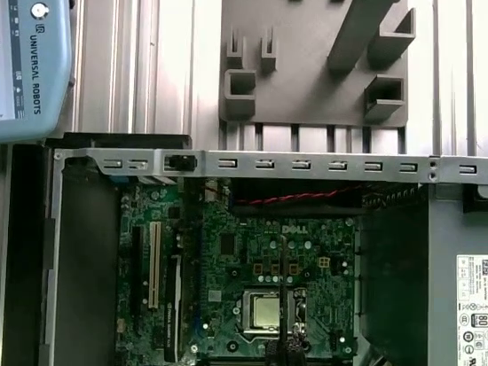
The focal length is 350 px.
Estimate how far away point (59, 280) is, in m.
0.217
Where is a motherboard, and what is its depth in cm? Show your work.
Position in the image: (203, 269)
Endpoints: (117, 296), (354, 298)
Span in pixels = sqrt((354 - 117)**2 + (298 - 296)**2) = 237 px
Physical span ~ 24.5 cm
Distance from the camera = focal length * physical span / span in pixels = 350 * 24.5 / 237 = 36.2 cm
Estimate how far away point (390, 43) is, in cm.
35.7
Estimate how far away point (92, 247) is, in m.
0.291
